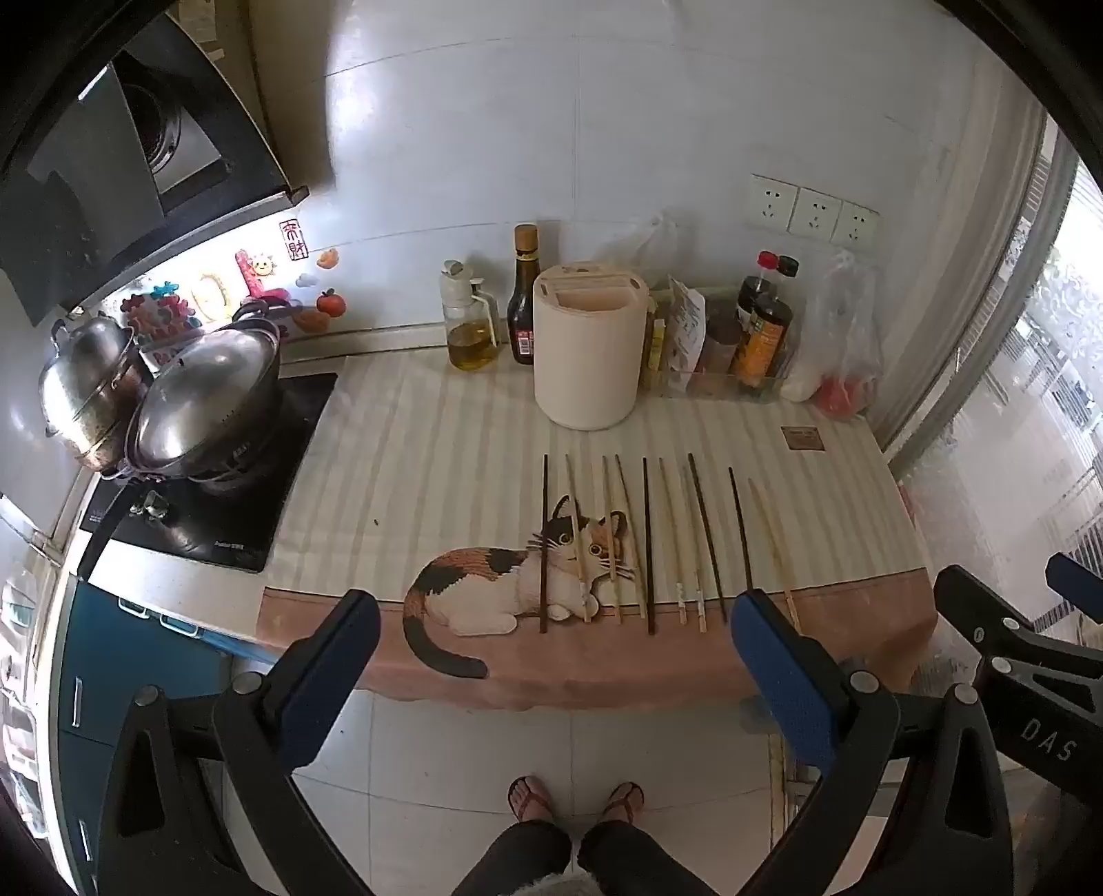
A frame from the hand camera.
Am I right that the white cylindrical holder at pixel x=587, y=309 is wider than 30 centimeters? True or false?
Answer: false
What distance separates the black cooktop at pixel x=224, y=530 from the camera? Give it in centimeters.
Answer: 47.5 centimeters
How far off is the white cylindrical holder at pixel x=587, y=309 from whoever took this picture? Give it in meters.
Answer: 0.468 meters
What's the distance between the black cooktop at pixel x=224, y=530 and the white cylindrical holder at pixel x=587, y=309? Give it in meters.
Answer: 0.585 meters
